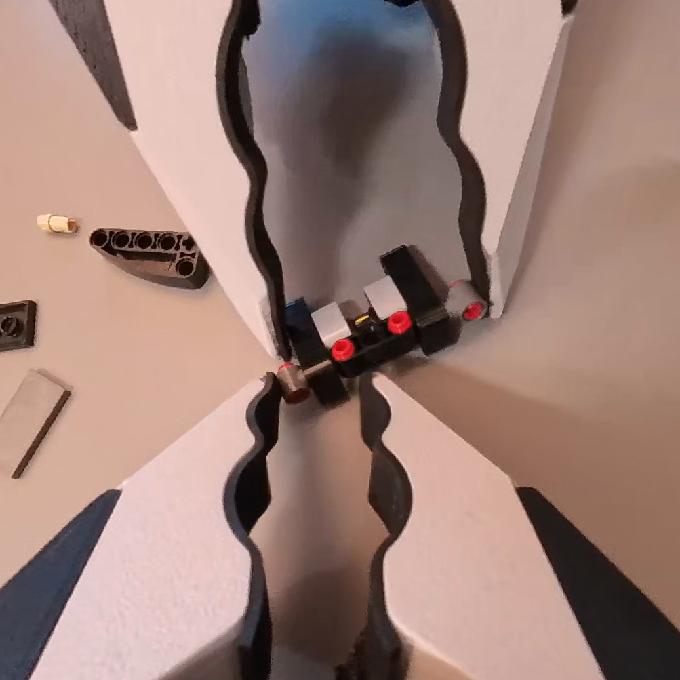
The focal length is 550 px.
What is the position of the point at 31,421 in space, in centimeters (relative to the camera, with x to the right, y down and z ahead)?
(-9.7, 2.7, 16.6)

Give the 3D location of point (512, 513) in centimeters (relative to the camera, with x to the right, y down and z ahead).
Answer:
(2.8, 2.9, 8.6)

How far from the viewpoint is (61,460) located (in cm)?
16.2

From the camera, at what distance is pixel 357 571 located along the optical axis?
136mm

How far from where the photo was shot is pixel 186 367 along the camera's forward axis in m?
0.17

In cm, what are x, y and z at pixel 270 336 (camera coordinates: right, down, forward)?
(-1.9, 0.1, 14.6)

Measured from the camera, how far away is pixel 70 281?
0.19 m

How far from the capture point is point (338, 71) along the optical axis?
0.20 m

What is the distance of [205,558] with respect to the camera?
7.5 cm

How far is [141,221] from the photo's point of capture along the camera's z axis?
7.48 inches

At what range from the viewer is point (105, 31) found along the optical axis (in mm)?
114

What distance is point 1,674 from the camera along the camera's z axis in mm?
57
